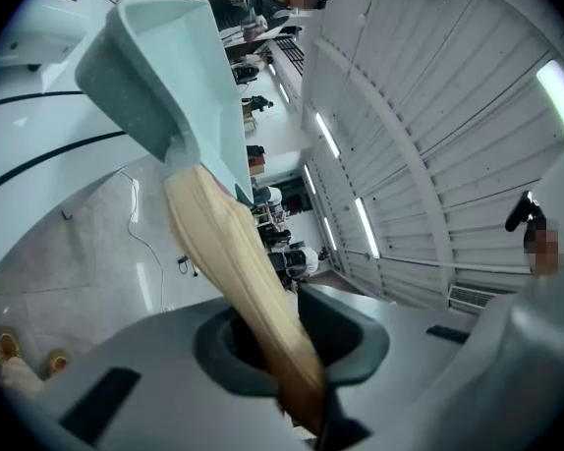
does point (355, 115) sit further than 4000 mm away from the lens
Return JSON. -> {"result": false}
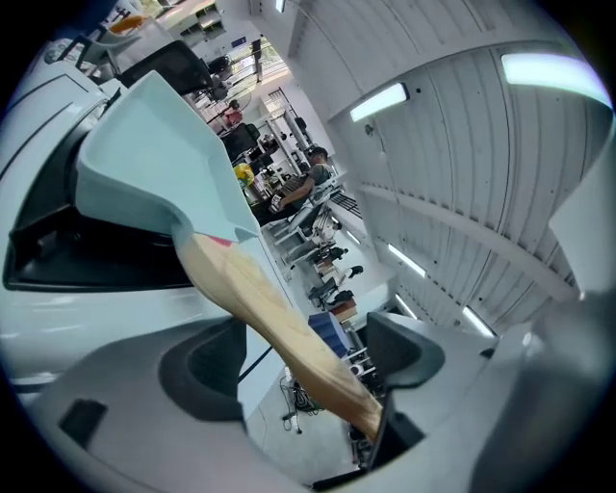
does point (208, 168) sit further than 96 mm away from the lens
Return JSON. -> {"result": true}
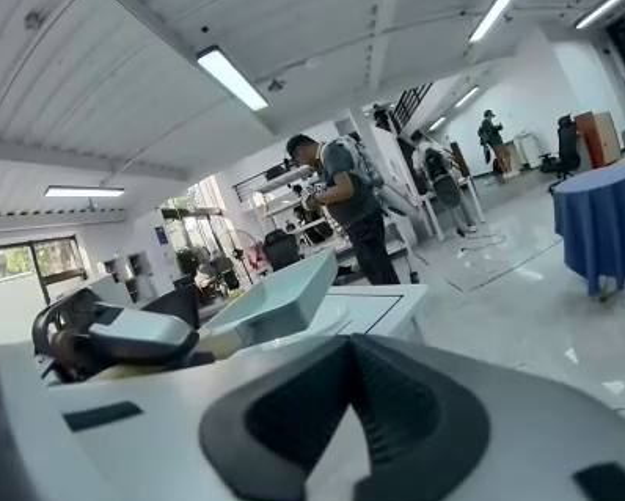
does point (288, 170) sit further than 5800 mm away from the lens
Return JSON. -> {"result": false}
